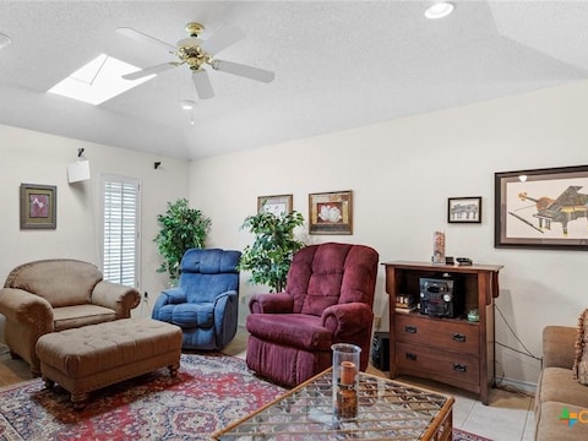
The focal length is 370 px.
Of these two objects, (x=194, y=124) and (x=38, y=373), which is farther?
(x=194, y=124)

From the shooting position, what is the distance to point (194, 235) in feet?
16.5

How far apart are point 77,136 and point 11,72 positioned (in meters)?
1.32

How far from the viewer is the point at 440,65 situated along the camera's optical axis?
2.92 metres

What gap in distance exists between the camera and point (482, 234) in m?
3.33

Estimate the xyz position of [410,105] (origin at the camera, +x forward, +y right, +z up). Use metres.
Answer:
(3.54, 1.08, 1.07)

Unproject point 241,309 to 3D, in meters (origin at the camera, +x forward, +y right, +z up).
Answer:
(4.87, -0.71, -1.19)

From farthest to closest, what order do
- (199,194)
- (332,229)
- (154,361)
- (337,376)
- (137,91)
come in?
(199,194) → (332,229) → (137,91) → (154,361) → (337,376)

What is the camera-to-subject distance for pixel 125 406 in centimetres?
256

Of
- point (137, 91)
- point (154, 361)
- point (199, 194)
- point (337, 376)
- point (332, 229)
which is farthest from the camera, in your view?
point (199, 194)

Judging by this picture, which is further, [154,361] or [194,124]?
[194,124]

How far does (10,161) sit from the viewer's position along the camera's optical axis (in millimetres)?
3672

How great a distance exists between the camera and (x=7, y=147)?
3.65 meters

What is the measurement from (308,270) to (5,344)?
3.23 metres

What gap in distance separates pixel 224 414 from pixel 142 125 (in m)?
3.41

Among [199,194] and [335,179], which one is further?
[199,194]

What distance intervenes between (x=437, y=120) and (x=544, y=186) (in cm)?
103

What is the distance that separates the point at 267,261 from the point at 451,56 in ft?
8.23

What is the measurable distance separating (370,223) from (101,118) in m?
3.22

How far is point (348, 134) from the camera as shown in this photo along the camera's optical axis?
4068 millimetres

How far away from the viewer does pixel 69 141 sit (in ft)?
13.6

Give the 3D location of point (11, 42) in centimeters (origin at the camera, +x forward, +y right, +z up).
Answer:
(244, -200, 126)

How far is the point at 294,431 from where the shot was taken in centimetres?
163
